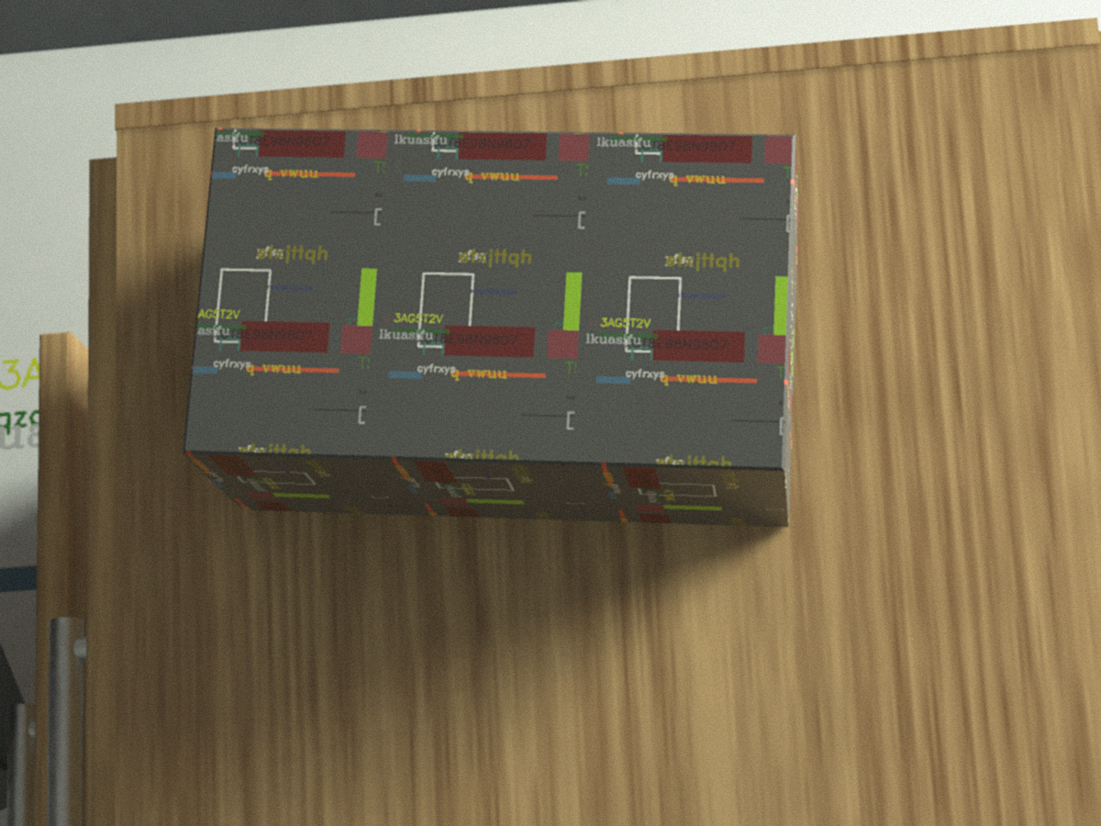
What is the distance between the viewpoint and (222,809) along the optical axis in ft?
2.18

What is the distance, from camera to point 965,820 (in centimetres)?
64.2

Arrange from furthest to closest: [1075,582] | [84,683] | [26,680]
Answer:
1. [26,680]
2. [84,683]
3. [1075,582]

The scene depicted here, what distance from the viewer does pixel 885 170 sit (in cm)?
69.2

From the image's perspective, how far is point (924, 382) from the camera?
2.214 feet

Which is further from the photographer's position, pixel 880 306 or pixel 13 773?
pixel 13 773

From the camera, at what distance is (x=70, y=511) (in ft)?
2.89

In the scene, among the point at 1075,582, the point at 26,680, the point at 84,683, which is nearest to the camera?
the point at 1075,582

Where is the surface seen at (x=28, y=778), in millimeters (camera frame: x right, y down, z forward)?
(-203, 143, 930)

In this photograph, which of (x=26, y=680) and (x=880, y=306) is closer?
(x=880, y=306)

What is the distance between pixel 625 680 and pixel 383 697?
6.8 centimetres

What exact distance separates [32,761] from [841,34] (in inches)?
18.66

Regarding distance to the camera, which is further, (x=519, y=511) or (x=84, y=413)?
(x=84, y=413)

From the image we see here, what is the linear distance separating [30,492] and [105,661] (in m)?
0.38

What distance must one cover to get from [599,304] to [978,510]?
12.8cm

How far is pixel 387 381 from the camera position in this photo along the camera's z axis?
0.62 m

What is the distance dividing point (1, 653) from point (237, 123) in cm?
39.6

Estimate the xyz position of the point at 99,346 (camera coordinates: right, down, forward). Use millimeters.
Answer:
(-135, -20, 716)

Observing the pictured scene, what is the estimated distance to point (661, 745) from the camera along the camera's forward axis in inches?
25.84

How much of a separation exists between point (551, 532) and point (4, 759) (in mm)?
381

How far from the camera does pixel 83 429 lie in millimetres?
907

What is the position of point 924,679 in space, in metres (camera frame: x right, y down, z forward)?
(0.102, 0.073, 0.653)

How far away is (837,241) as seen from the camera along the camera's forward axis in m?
0.69
